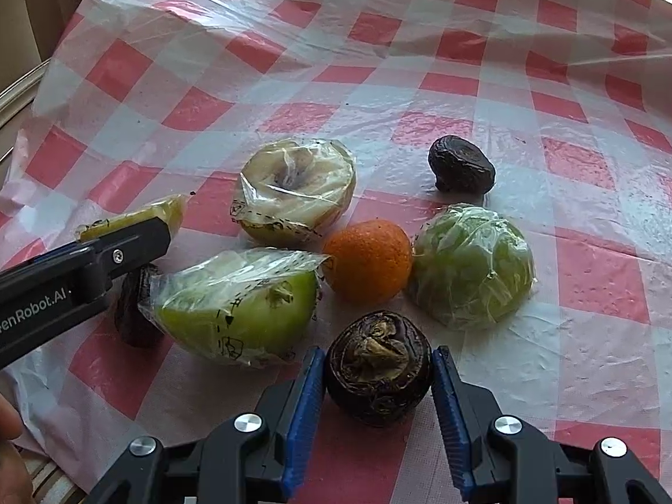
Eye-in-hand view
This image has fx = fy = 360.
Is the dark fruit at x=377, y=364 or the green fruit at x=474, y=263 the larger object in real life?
green fruit
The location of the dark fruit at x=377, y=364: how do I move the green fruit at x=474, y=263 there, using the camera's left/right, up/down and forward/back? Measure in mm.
37 to the left / 33 down / 23 back
